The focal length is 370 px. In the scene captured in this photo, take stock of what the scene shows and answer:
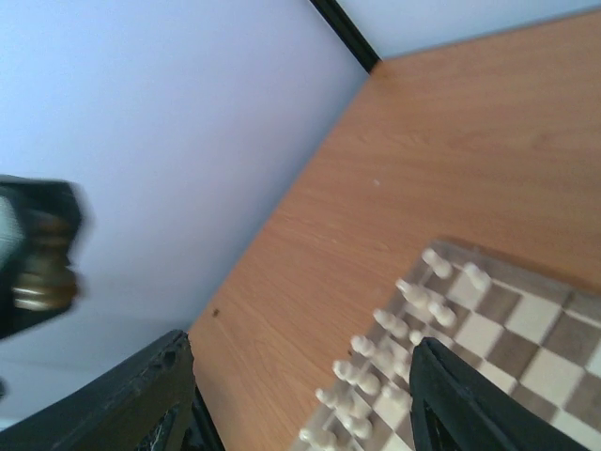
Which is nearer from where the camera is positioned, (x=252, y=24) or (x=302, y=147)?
(x=252, y=24)

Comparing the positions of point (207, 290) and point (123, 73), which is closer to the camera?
point (123, 73)

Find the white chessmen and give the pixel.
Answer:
(416, 335)

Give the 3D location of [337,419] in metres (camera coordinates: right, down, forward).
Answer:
(0.036, 0.188, 0.351)

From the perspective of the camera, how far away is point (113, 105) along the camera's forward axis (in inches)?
24.13

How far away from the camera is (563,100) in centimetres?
40.3

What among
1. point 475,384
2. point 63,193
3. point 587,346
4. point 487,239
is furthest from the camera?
point 487,239

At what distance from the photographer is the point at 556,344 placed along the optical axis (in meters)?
0.262

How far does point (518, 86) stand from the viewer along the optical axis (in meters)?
0.460

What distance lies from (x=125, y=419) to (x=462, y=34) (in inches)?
29.05

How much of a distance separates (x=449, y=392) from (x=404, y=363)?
290 millimetres

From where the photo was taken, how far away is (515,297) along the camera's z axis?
0.983ft

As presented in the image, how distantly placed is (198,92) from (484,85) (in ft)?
1.564

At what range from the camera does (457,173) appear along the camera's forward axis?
452 millimetres

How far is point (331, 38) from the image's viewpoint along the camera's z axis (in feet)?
2.571

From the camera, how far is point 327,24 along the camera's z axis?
77.1 cm

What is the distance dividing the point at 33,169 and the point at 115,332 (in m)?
0.322

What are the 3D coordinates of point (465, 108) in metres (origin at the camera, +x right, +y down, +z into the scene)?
(0.229, -0.160, 0.507)
